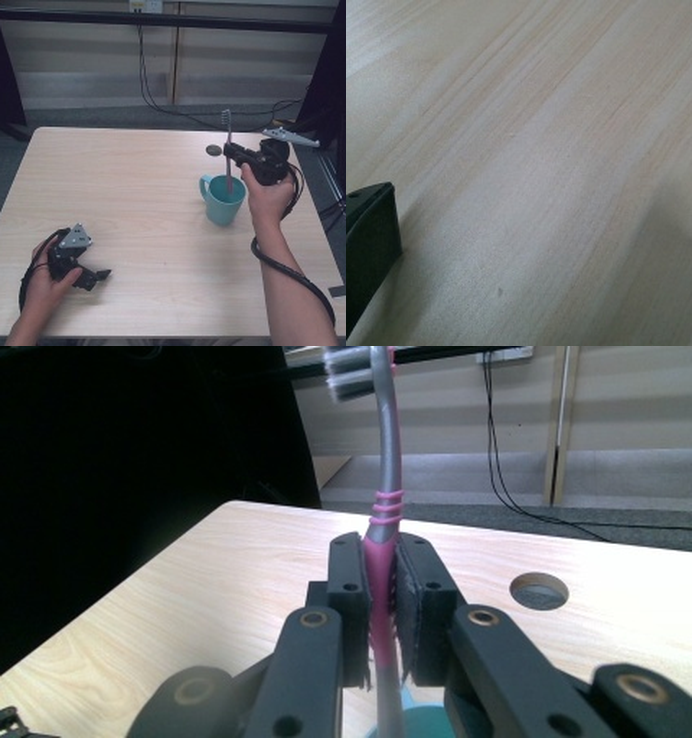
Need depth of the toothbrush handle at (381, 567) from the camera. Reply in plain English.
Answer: 9.6 centimeters.
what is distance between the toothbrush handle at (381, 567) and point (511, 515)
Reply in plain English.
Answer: ~158.8 centimeters
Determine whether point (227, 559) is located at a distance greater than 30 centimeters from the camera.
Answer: yes
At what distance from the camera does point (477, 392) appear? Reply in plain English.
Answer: 129.3 centimeters from the camera.
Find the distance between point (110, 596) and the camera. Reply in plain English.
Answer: Around 52.6 centimeters.
